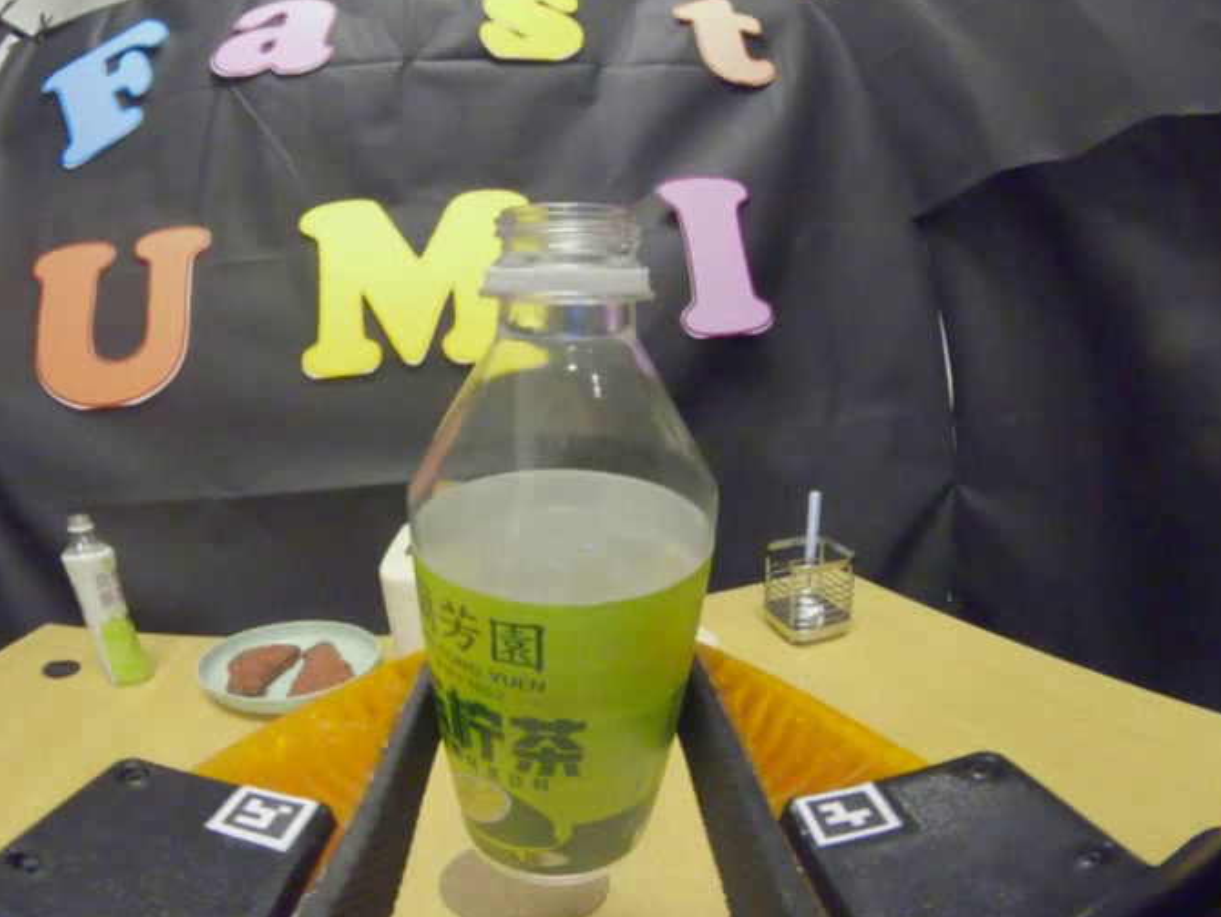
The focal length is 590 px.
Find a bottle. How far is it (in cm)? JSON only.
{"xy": [560, 487], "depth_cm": 9.8}
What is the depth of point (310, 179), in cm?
72.6
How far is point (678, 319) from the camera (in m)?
0.816
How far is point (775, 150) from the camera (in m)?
0.835
